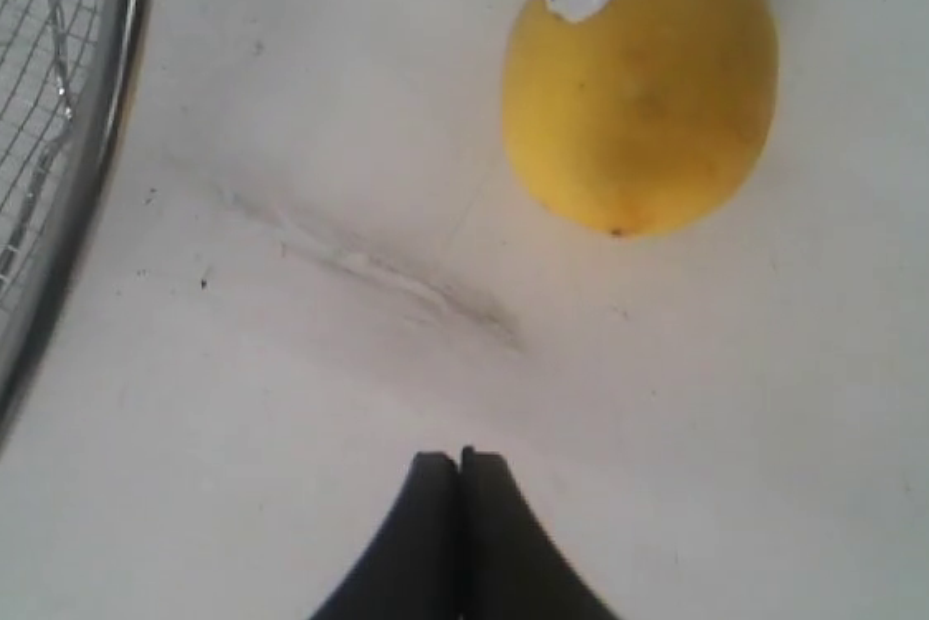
fingertip advance needed to reach the lemon:
1.9 in
vertical end effector jog to the lemon in wrist frame:
2.2 in up
the lemon side relative to gripper (left/right):
Right
